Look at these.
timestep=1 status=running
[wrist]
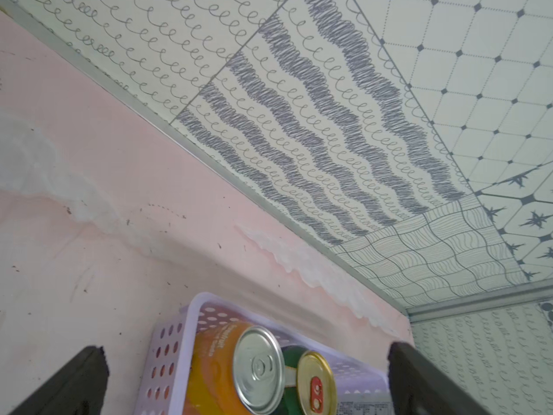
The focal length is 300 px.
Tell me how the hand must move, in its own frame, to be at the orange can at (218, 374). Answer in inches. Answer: left by 0.8, down by 4.3, forward by 2.7
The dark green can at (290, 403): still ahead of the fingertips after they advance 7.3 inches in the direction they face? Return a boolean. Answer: False
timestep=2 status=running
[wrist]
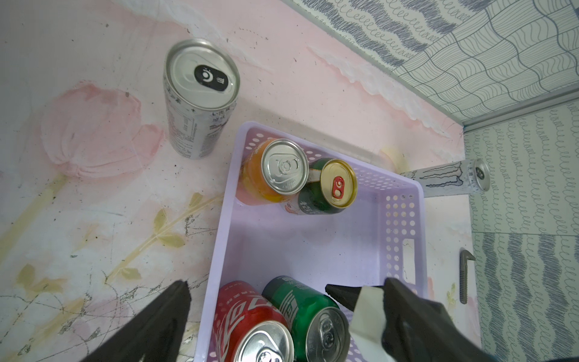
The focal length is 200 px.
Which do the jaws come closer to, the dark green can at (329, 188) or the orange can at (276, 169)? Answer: orange can
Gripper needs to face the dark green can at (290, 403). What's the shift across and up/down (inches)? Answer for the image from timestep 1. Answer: right by 1.4, down by 6.2
